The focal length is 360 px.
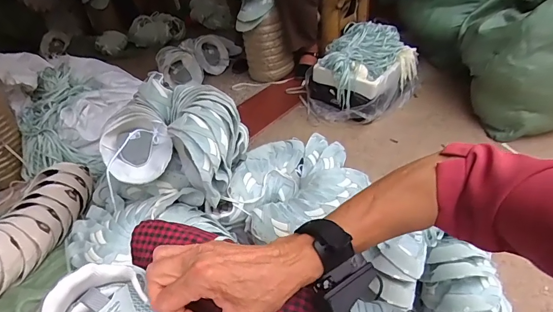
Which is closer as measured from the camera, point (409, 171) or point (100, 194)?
point (409, 171)

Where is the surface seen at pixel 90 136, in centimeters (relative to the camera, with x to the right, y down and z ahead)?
(-62.2, -6.5, 115.6)

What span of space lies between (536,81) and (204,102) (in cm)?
97.1

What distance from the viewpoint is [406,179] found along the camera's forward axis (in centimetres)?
37.4

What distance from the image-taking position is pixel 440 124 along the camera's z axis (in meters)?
1.395

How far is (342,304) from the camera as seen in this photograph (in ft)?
1.126

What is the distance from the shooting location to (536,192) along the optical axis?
297mm

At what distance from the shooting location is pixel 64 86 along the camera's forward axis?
4.076ft

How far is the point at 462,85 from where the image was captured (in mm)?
1585

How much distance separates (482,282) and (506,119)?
2.330 ft

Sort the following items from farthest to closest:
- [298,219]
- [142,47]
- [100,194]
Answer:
[142,47] > [100,194] > [298,219]

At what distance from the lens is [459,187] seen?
13.96 inches

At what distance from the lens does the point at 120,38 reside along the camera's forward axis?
2093 mm

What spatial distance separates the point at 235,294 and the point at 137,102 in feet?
2.623

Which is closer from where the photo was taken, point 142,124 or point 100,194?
point 142,124

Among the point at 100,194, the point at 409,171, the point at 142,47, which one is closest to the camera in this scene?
the point at 409,171

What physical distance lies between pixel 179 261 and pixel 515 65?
4.033 feet

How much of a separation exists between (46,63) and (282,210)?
1.111 meters

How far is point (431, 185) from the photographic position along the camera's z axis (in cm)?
36.8

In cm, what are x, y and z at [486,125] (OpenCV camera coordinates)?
(70.2, -10.1, 126.3)

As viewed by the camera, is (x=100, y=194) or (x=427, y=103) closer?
(x=100, y=194)

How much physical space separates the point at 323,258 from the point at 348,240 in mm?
29

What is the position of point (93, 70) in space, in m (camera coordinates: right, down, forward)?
(-0.694, -0.324, 1.313)
